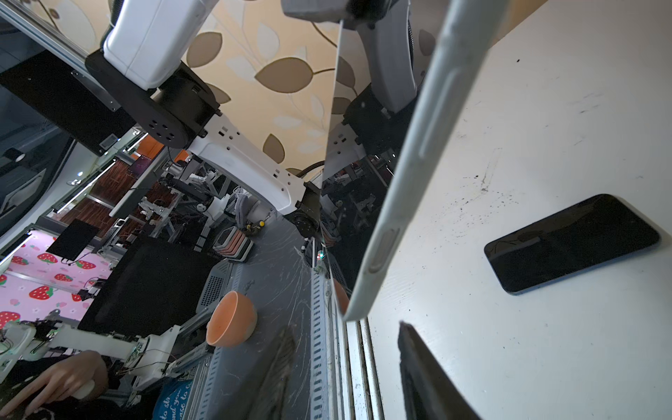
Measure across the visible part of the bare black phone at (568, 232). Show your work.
Real span ≈ 7.0 cm
Opposite edges: (560, 211), (583, 271)
Apparent span = √((583 − 560)² + (271 − 211)²) = 64 px
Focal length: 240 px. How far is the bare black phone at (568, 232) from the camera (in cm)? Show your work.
Depth = focal length × real span / apparent span = 240 × 7.0 / 64 = 26.2 cm
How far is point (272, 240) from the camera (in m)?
0.785
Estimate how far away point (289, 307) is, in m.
0.547
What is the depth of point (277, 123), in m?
0.686
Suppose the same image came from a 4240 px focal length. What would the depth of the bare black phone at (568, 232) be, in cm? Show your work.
Depth = focal length × real span / apparent span = 4240 × 7.0 / 64 = 463.8 cm
